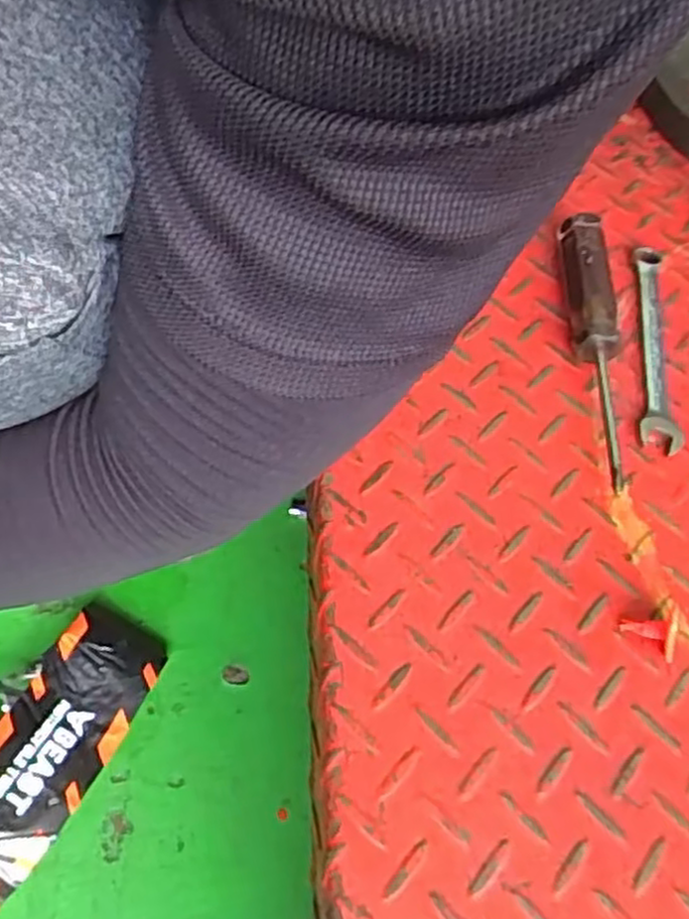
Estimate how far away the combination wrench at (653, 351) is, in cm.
45.4
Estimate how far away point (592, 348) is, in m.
0.418
